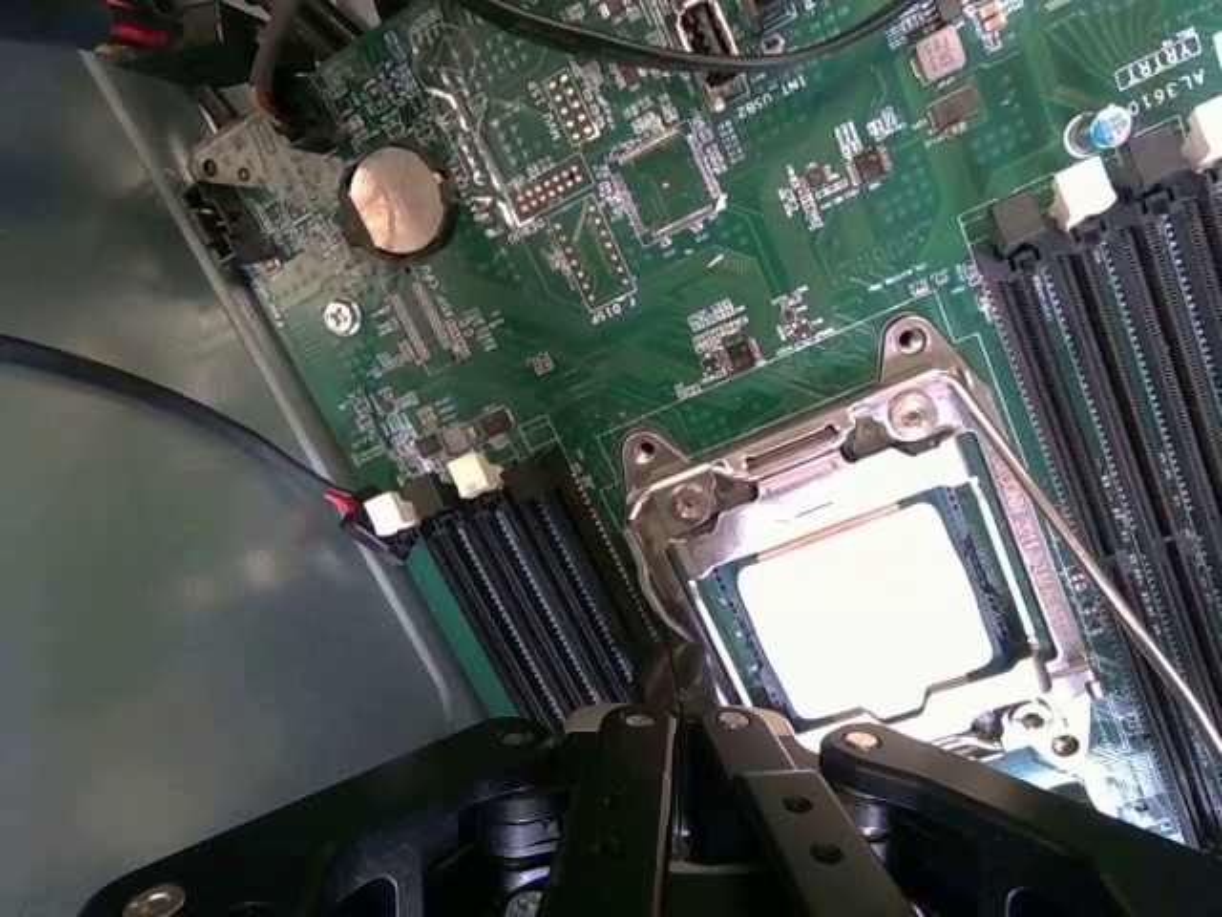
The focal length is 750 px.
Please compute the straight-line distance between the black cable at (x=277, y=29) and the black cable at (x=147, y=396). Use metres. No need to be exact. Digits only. 0.06
